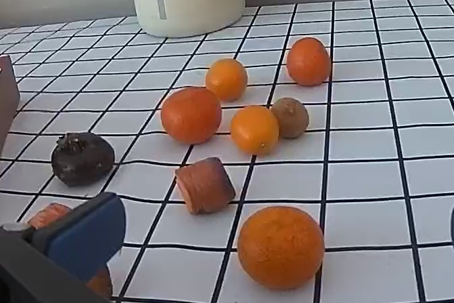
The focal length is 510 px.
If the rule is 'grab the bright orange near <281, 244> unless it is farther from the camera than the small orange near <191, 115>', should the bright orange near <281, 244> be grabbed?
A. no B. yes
B.

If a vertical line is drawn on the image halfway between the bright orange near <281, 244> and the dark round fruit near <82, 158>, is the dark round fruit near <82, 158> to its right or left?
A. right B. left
B.

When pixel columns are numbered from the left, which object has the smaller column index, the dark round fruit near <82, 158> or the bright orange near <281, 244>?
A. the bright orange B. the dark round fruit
B.

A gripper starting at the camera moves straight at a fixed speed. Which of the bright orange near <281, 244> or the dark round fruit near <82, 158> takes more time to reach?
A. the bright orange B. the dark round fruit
B.

